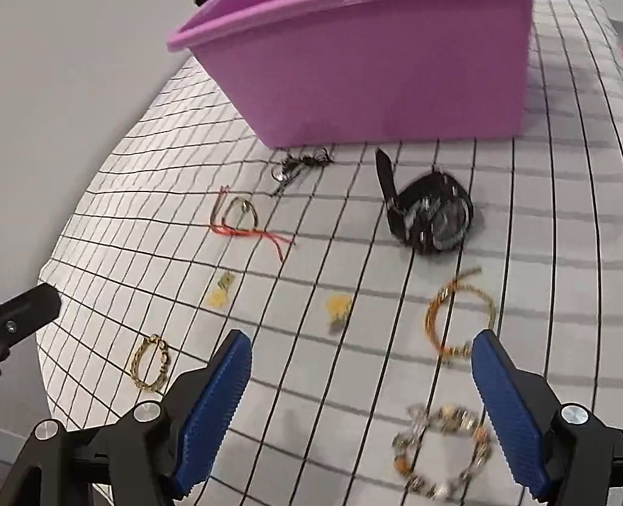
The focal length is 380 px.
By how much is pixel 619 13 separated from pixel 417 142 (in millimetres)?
2209

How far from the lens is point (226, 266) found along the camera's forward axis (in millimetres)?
379

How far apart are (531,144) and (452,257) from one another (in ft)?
0.51

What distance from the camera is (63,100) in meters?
0.56

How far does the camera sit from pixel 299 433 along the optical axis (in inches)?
10.31

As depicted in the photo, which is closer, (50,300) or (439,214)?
(50,300)

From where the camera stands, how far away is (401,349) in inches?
10.48

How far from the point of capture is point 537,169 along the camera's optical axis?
29.6 cm

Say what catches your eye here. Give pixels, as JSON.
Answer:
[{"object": "beaded bracelet", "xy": [442, 452]}]

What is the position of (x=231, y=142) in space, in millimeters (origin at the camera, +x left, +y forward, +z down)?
(114, 500, -151)

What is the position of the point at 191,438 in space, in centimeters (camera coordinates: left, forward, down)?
(2.8, 7.3, 4.1)

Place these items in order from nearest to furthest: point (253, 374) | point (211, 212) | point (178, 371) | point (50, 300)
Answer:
point (50, 300), point (253, 374), point (178, 371), point (211, 212)

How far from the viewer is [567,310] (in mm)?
226

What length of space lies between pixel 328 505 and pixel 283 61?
36.3 cm

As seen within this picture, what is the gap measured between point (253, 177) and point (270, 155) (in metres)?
0.04

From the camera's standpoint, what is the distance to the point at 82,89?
1.930ft

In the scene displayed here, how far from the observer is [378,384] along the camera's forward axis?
0.850ft

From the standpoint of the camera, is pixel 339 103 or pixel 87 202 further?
pixel 87 202
